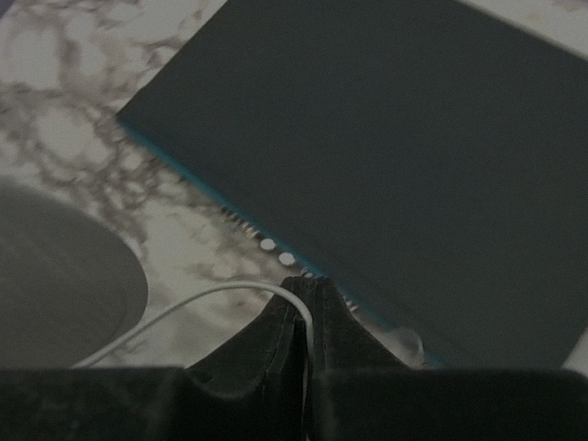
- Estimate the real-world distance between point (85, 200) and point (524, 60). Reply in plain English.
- Close to 443 mm.
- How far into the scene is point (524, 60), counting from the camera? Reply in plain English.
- Maybe 395 mm.
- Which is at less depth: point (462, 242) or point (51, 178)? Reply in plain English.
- Point (462, 242) is nearer the lens.
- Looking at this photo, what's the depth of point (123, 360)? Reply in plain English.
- Maybe 426 mm.
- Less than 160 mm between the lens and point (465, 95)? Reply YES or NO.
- NO.
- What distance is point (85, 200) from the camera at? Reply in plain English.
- That's 496 mm.
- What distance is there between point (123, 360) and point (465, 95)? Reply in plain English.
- Close to 381 mm.
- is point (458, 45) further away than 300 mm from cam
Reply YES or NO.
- YES.
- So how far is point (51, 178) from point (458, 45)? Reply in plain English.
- They're about 433 mm apart.
